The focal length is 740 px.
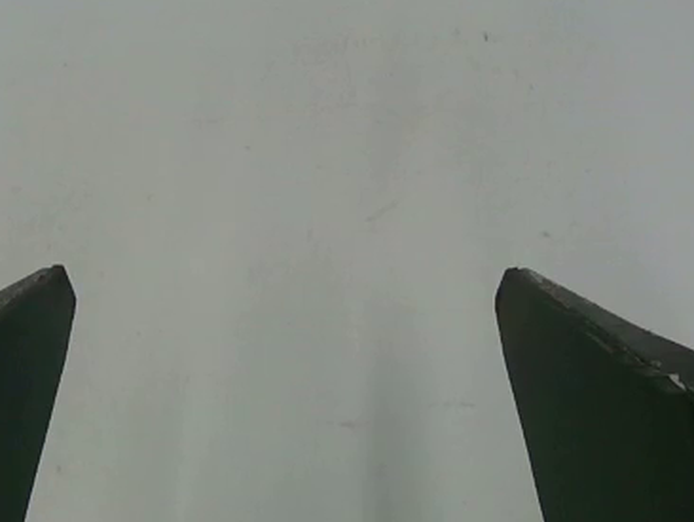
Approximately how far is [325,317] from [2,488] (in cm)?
32.9

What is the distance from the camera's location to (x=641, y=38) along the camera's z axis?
528 millimetres

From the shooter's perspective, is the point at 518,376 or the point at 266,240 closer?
the point at 518,376

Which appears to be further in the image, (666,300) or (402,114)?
(402,114)

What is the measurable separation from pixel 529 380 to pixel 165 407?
322 mm

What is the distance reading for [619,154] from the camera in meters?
0.48

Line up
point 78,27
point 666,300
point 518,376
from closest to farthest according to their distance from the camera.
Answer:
1. point 518,376
2. point 666,300
3. point 78,27

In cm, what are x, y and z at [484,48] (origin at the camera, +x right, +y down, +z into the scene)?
(10.0, -15.5, 53.9)

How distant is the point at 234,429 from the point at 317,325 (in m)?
0.08

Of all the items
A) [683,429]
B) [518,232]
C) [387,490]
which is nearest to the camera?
[683,429]

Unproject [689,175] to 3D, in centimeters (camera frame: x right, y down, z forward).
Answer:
(20.8, -5.3, 46.5)

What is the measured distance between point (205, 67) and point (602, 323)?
50.0 cm

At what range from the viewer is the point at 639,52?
0.52 m

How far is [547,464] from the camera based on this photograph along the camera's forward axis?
129 millimetres

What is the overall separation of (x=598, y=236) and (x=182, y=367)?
0.840ft

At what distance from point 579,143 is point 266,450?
0.903ft

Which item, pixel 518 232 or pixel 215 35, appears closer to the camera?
pixel 518 232

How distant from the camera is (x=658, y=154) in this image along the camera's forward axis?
476 millimetres

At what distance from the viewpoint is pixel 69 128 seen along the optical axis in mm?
544

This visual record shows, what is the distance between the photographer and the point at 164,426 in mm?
416

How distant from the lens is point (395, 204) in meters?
0.48

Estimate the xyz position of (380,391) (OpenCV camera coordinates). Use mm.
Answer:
(17, 70, 414)

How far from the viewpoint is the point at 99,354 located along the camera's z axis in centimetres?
44.3
